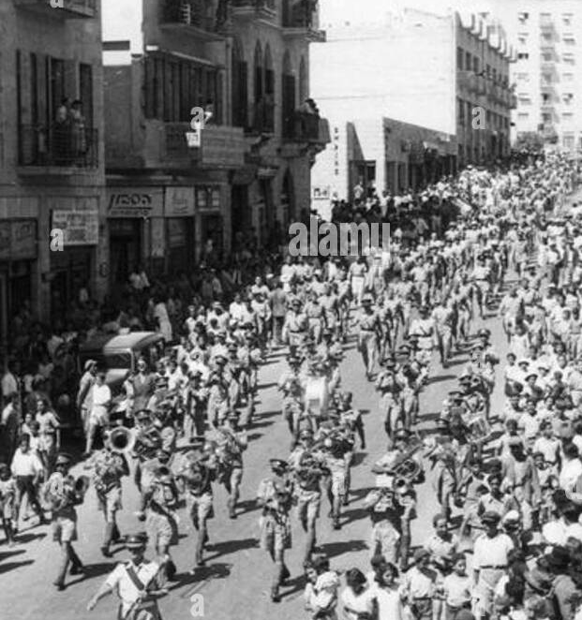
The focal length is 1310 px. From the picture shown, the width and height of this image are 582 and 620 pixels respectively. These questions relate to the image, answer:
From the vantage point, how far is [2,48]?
2852 centimetres

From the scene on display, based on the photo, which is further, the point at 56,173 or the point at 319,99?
the point at 319,99

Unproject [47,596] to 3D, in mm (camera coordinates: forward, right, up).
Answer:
(15740, -2892, -3402)

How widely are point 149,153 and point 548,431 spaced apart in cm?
2184

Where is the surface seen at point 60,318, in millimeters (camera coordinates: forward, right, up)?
(29989, -5238, -199)

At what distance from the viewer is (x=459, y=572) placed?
1228 centimetres

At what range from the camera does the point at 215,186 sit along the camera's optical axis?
1663 inches

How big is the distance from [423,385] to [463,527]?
8424mm

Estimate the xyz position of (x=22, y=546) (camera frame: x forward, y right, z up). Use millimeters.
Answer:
(17788, -3608, -3177)

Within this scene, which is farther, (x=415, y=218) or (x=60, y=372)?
(x=415, y=218)

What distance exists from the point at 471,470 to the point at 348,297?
13910mm

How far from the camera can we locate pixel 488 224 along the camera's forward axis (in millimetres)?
40972

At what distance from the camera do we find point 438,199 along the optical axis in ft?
166

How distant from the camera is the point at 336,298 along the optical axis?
3017 cm

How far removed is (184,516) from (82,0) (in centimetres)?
1642

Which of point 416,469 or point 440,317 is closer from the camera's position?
point 416,469

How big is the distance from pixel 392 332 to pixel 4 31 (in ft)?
35.1

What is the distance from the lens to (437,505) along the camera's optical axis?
1855 centimetres

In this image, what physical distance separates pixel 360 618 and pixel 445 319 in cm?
1645

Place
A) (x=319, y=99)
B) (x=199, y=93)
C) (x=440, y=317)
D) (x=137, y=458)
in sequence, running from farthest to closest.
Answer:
1. (x=319, y=99)
2. (x=199, y=93)
3. (x=440, y=317)
4. (x=137, y=458)

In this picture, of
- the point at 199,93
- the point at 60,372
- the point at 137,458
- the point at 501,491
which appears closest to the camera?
the point at 501,491

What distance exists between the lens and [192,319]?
88.3 feet

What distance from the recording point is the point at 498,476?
50.1 feet
